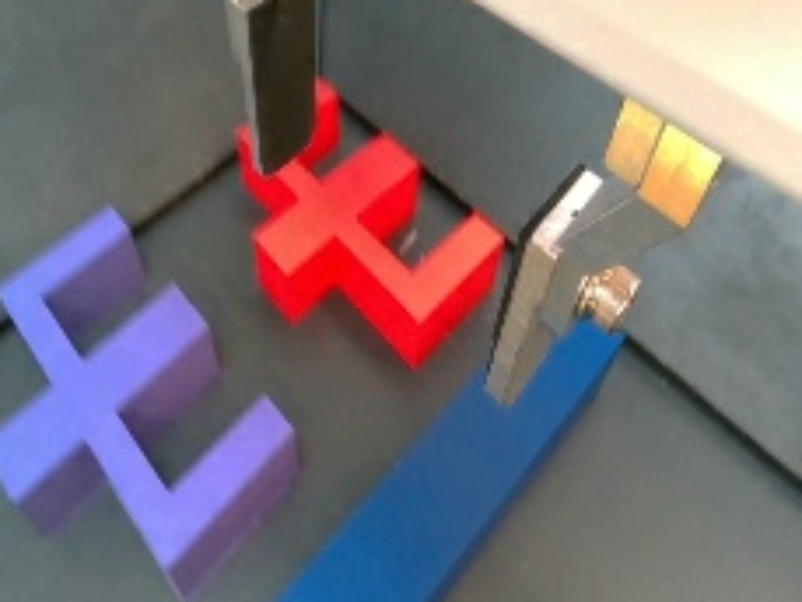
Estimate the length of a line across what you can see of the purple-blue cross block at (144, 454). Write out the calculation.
Actual span ~ 15.8 cm
Edges: (4, 283), (226, 554)
Apparent span = sqrt((226 - 4)**2 + (554 - 283)**2) = 350 px
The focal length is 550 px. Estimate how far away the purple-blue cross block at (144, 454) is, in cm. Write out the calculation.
Depth = focal length * actual span / apparent span = 550 * 15.8 / 350 = 24.8 cm
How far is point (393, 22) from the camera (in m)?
0.358
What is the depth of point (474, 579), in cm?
24.0
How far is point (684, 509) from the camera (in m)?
0.254
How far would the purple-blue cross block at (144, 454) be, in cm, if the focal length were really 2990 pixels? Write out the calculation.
Depth = focal length * actual span / apparent span = 2990 * 15.8 / 350 = 135.0 cm
